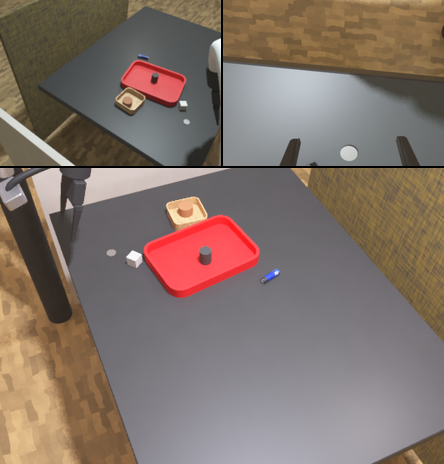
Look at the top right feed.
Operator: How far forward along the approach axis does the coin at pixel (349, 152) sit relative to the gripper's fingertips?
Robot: 6.2 centimeters
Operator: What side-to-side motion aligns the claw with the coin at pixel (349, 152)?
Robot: 0.2 centimeters right
